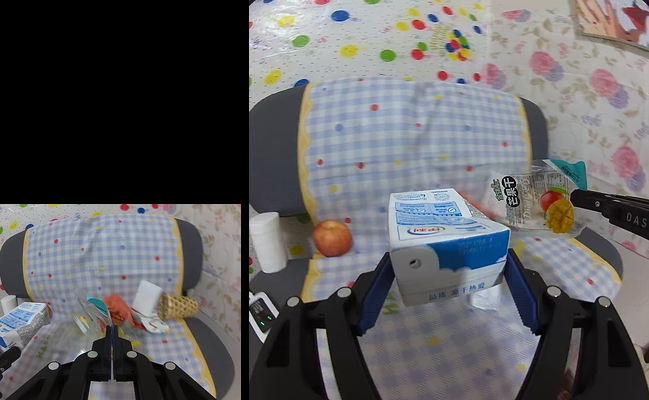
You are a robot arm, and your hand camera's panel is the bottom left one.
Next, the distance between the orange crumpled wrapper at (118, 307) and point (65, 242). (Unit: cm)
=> Best guess: 26 cm.
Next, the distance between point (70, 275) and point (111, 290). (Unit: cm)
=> Best guess: 14 cm.
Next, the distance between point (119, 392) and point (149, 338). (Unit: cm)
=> Best guess: 18 cm.
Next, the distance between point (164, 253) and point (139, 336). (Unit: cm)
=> Best guess: 28 cm.
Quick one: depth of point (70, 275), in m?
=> Around 0.36 m.
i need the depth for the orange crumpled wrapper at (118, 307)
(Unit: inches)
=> Approximately 14 in.
